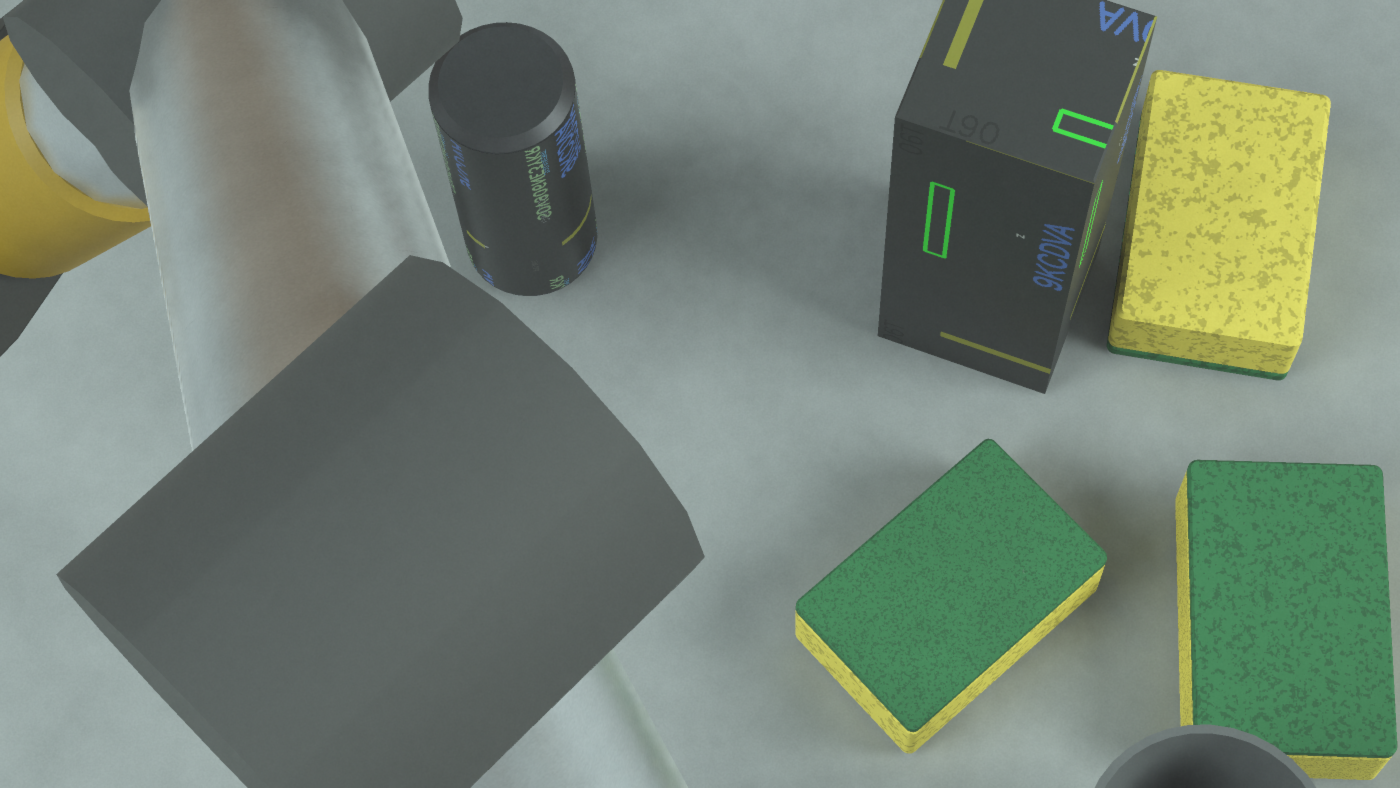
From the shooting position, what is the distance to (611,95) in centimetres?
113.5

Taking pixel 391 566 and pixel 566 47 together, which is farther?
pixel 566 47

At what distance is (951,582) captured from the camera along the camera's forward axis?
3.324 feet

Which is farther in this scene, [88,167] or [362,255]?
[88,167]

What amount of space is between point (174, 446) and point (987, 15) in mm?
371

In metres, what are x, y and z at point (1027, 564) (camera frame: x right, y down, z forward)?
(0.121, 0.063, 1.015)

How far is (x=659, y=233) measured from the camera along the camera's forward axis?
1111 millimetres

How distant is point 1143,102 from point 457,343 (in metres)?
0.705

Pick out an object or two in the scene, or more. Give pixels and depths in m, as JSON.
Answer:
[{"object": "box", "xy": [1007, 178], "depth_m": 0.927}]

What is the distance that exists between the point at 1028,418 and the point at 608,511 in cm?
62.6

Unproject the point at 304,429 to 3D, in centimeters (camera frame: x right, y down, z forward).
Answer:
(-6.7, 0.6, 46.6)

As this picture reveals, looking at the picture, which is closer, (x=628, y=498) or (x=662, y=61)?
(x=628, y=498)

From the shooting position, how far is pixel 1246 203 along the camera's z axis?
3.501 feet

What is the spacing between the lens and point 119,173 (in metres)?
0.716

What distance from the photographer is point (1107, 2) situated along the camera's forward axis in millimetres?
931

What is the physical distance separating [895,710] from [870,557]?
0.059 metres

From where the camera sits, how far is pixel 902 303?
41.45 inches

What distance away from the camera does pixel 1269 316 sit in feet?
3.442
